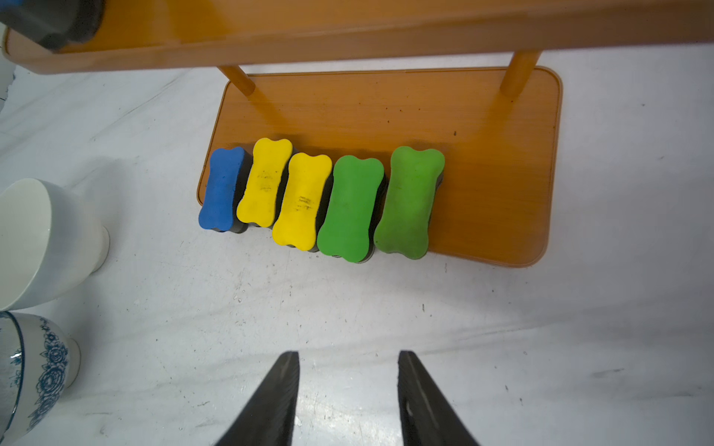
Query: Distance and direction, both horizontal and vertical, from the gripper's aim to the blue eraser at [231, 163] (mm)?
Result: left 104; up 33
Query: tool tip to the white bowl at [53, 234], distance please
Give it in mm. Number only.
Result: 297
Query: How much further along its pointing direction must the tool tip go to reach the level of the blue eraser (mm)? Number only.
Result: 157
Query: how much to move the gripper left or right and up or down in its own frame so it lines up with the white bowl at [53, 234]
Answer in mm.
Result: left 265; down 21
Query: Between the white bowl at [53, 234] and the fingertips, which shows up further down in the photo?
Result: the fingertips
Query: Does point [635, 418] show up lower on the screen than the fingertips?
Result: yes
